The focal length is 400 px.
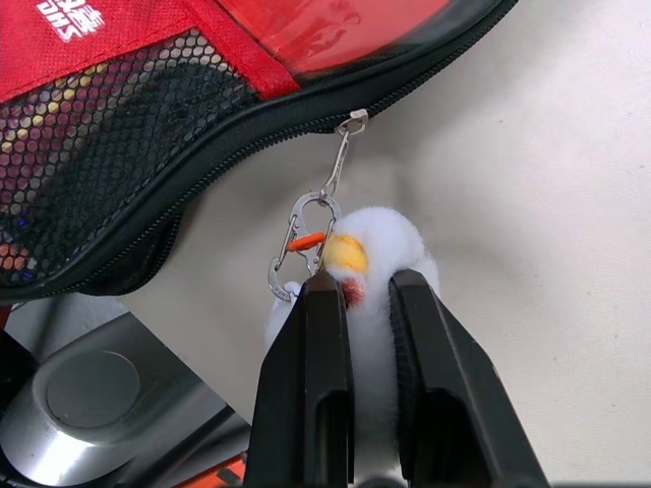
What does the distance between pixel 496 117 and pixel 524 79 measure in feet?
0.053

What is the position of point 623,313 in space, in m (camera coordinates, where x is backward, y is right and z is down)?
(-0.137, 0.105, 0.024)

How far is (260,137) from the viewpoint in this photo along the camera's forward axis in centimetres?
11.3

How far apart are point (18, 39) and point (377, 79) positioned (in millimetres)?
119

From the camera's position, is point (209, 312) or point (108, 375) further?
point (108, 375)

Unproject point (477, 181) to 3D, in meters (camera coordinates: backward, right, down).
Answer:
(-0.141, 0.056, -0.022)

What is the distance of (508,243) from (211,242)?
10.6cm

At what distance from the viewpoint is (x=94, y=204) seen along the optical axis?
0.395 ft

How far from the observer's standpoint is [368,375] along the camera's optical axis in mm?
72

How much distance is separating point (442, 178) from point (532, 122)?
0.121ft

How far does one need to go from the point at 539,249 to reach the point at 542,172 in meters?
0.027

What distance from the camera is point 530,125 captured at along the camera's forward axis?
0.140m

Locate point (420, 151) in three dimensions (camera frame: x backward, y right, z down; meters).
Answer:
(-0.142, 0.036, -0.032)

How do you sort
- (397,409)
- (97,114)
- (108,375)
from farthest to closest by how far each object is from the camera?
(108,375), (97,114), (397,409)

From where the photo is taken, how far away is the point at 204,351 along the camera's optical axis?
152mm

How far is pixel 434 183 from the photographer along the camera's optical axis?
0.142 meters

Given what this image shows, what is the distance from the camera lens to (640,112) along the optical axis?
0.138 m

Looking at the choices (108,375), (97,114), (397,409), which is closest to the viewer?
(397,409)

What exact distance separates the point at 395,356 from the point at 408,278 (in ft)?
0.051

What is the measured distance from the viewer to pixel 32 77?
128mm

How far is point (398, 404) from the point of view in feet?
0.231

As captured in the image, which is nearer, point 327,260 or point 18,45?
point 327,260

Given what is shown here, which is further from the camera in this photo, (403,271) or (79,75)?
(79,75)
